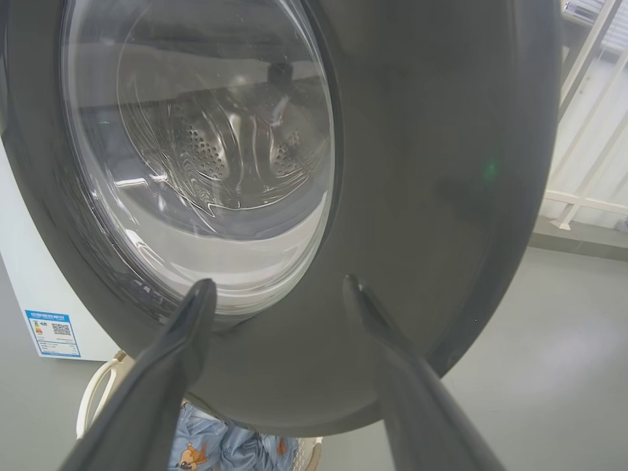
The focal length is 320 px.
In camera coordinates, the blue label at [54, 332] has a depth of 0.48 m.
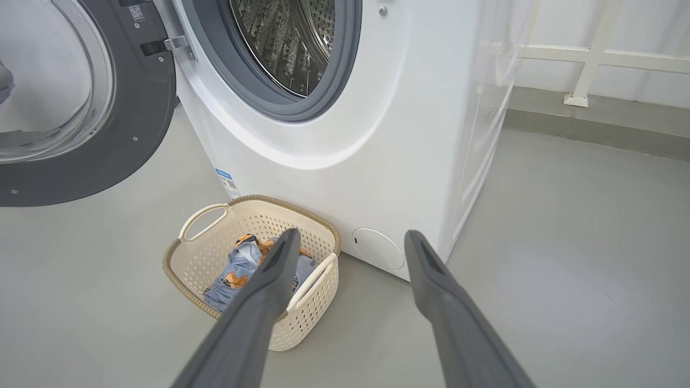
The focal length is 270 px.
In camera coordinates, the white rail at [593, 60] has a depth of 0.75 m.
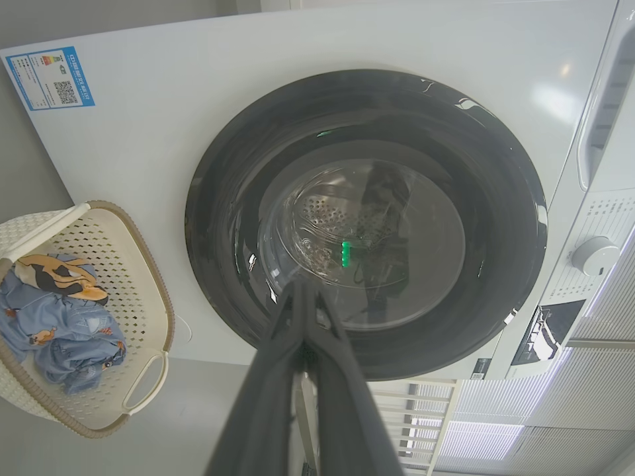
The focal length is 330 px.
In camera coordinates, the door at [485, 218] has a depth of 0.42 m.
